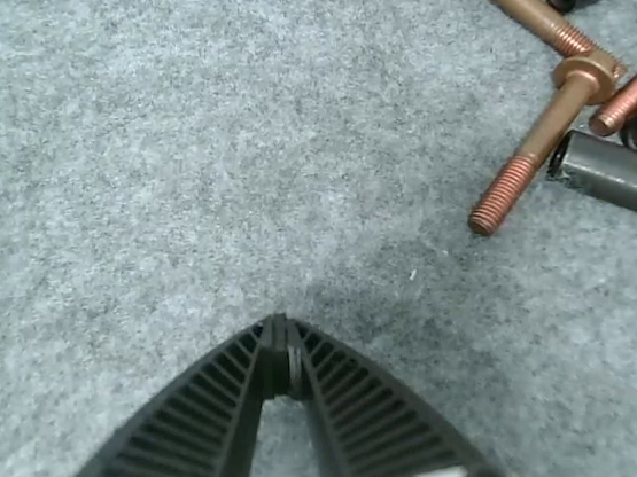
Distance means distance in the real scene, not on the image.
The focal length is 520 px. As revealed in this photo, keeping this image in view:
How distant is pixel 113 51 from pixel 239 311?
117 mm

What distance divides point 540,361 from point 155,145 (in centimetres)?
14.6

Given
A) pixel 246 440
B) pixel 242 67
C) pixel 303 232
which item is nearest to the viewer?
pixel 246 440

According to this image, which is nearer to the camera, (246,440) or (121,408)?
(246,440)

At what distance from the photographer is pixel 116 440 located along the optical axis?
8.5 cm

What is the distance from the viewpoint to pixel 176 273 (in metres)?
0.168

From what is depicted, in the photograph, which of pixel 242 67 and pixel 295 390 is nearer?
pixel 295 390

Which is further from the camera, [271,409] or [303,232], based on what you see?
[303,232]

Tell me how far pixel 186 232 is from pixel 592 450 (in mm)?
138

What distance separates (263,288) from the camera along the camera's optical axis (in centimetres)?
16.5

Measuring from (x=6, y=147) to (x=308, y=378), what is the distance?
0.488 ft

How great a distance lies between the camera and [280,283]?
0.165m

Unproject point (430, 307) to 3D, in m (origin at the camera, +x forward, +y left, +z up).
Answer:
(0.161, -0.035, -0.022)

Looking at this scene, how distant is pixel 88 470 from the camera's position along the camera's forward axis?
78 millimetres

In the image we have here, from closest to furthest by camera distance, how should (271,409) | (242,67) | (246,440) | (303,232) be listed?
(246,440) → (271,409) → (303,232) → (242,67)

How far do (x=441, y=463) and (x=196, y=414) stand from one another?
0.043 meters

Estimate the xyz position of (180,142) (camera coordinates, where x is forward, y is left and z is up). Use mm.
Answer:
(186, 49, 34)

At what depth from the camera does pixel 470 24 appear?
201 mm

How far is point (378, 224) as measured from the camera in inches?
6.76

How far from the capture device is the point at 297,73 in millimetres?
195

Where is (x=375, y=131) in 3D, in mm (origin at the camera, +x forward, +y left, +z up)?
(185, -20, 38)

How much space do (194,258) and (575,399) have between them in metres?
0.123

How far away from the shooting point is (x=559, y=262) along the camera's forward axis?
0.165 meters
